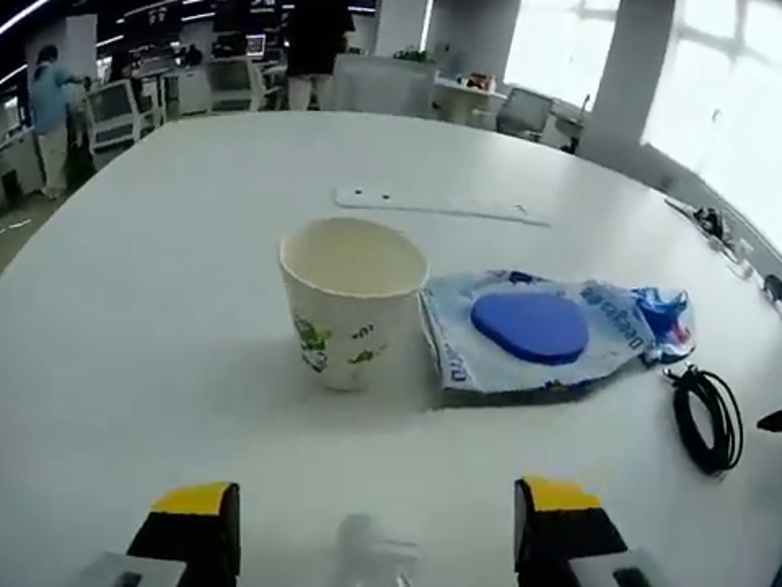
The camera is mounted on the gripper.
If the image is split into two equal columns numbered 0 and 1 from the left, which holds the blue plastic bag located at (546, 328), column 0 or column 1? column 1
Starting a slow downward pan at the top of the picture, which would a viewer see before the other: the white power strip or the paper cup? the white power strip
Discarding the one that sits higher in the picture, which of the white power strip or the paper cup is kept? the paper cup
